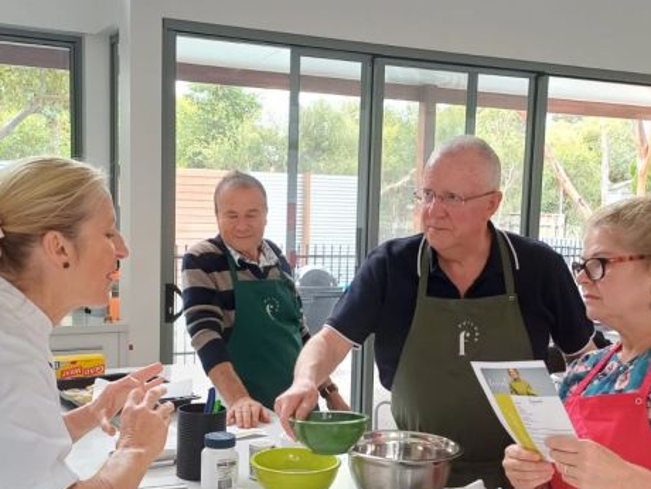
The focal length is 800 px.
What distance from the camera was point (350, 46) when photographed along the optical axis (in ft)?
14.5

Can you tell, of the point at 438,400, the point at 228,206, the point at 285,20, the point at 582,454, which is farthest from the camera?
the point at 285,20

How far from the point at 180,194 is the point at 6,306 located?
115 inches

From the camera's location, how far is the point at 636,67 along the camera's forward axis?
5.41 metres

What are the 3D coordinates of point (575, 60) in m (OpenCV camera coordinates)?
(1.57, -1.15, 5.16)

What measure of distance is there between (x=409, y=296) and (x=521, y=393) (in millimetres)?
846

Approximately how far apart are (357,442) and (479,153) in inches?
32.6

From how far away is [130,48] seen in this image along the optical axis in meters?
3.82

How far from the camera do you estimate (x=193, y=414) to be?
1813 mm

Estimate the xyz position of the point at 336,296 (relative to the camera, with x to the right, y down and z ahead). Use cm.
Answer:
(6, 31, 461)

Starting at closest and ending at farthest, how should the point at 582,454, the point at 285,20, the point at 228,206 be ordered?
the point at 582,454 < the point at 228,206 < the point at 285,20

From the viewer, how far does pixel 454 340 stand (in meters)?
2.08

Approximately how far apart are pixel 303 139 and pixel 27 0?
5.28 feet

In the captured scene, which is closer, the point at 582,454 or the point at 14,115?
the point at 582,454

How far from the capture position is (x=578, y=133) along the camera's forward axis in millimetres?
5399

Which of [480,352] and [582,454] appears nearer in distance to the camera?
[582,454]

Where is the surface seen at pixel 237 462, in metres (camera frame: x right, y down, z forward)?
(-0.19, 0.48, 1.72)

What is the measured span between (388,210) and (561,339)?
8.40 ft

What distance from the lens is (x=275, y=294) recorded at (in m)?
2.83

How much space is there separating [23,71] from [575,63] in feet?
10.9

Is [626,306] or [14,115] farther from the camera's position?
[14,115]

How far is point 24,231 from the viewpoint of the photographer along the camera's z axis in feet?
4.12

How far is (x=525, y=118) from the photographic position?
516 centimetres
